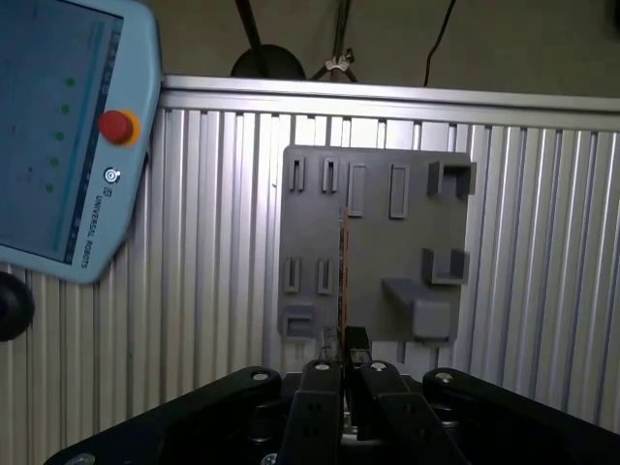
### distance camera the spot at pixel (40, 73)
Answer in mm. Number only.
385

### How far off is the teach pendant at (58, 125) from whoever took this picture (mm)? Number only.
390

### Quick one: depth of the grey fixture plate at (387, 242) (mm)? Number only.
426

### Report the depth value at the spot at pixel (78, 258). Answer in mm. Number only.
400

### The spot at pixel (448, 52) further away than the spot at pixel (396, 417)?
Yep

